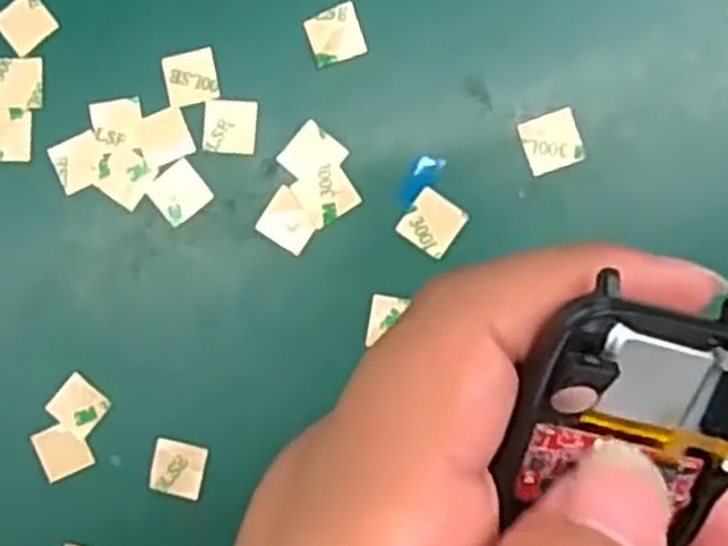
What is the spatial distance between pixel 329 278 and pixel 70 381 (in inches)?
3.30

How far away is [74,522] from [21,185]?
0.103 m

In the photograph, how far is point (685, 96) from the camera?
26.0 centimetres

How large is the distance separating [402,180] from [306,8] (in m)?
0.057

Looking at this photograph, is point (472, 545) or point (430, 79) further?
point (430, 79)

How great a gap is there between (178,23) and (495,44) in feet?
0.302

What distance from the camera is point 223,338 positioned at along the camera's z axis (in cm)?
26.5

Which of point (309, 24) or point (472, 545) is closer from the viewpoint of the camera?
point (472, 545)

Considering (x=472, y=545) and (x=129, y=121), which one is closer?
(x=472, y=545)

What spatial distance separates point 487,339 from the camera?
14.6cm

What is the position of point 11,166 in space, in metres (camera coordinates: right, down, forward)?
(-0.107, -0.032, 0.263)

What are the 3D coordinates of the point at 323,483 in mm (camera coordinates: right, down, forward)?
(-7, 33, 143)

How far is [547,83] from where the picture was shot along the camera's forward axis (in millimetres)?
261

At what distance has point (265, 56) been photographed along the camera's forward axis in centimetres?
26.0

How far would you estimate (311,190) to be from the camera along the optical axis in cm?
26.2

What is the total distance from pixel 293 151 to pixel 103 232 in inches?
2.43

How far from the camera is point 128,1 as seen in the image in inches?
10.17

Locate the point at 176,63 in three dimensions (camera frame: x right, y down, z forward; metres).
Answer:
(-0.056, -0.062, 0.260)

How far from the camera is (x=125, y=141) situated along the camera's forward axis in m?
0.261

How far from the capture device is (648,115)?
0.856ft

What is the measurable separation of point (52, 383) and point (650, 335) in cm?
18.1
